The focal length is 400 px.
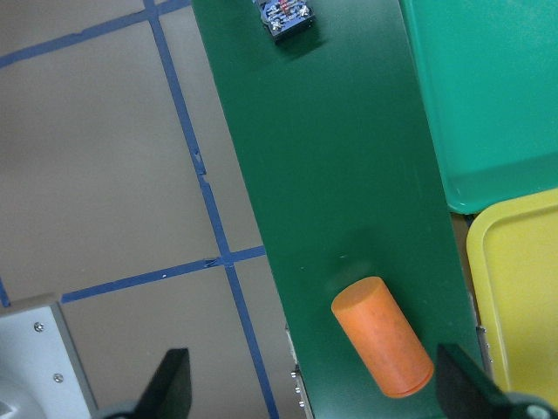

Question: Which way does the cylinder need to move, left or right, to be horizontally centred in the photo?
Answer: left

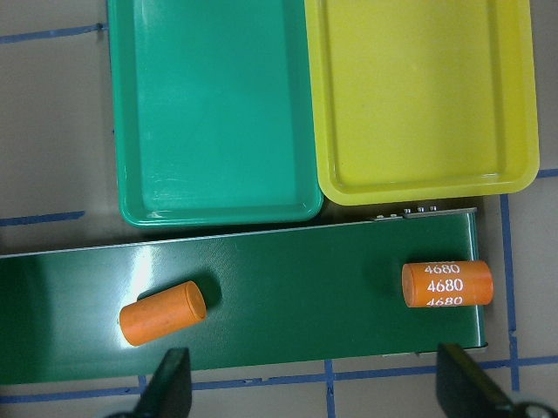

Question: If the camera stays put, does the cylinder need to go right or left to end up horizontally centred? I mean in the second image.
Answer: left

